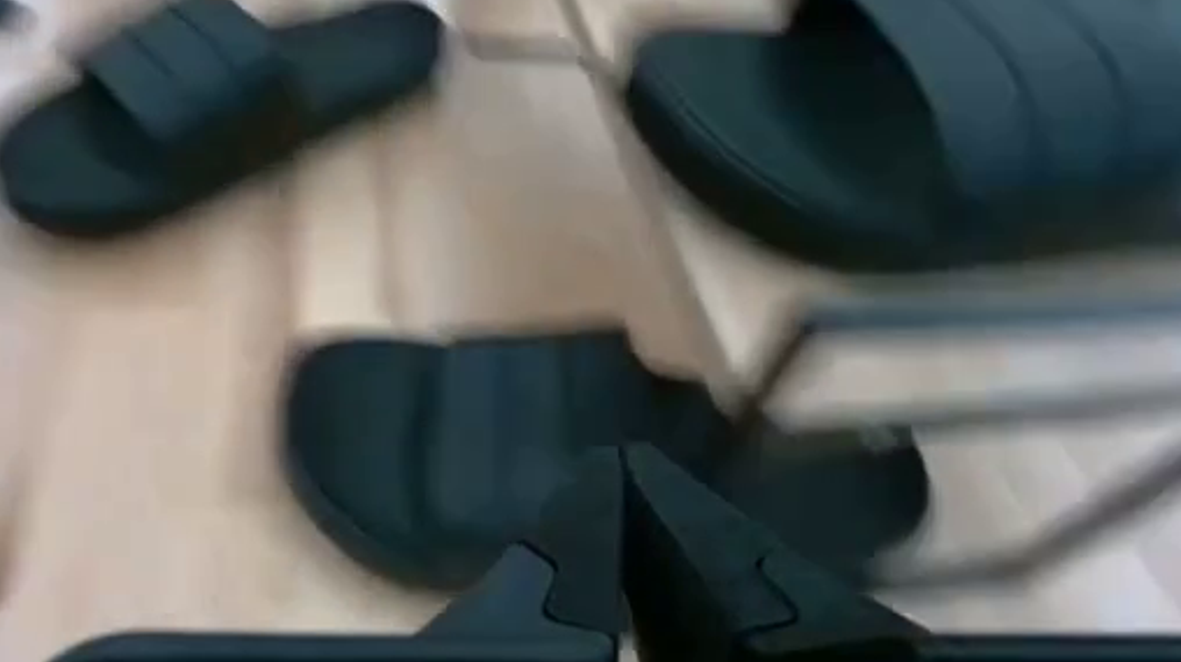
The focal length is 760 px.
Edge to edge, the matte black slide at (210, 89) spans 88 millimeters.
